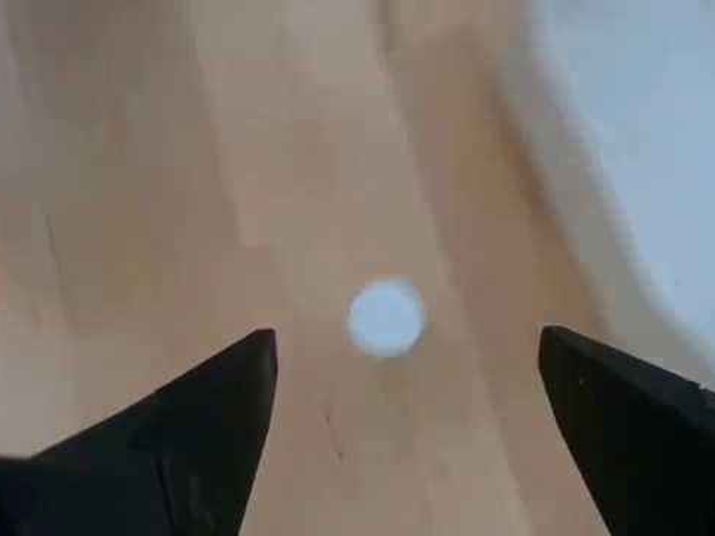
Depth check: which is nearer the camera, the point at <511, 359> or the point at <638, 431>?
the point at <638, 431>
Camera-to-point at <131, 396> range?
approx. 22.6cm
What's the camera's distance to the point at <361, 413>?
approx. 21.8cm
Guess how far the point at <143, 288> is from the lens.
approx. 23.3cm
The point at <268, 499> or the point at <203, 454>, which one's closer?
the point at <203, 454>
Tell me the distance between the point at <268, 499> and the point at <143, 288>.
approx. 11.5cm
